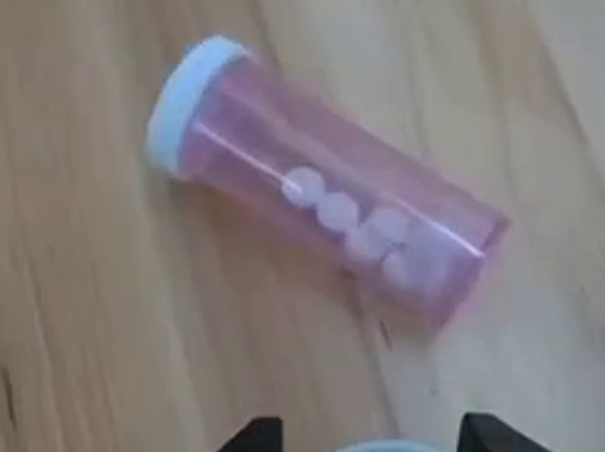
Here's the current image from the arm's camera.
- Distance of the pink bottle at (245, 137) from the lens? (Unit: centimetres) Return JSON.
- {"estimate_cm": 14.1}
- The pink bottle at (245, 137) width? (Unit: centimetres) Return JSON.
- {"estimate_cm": 2.4}
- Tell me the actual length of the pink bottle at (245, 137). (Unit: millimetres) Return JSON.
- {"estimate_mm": 64}
